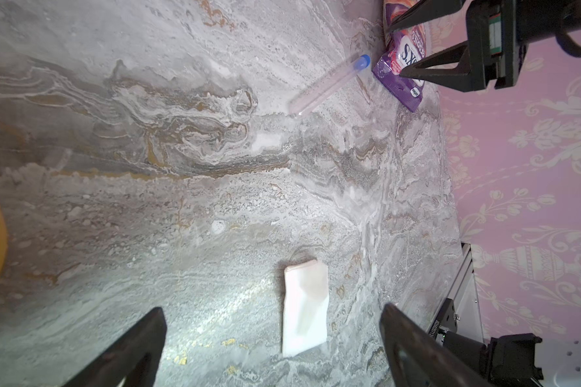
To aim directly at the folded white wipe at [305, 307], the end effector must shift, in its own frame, down.
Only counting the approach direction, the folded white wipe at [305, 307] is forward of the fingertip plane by 3.0 inches.
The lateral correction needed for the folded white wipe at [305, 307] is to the right.
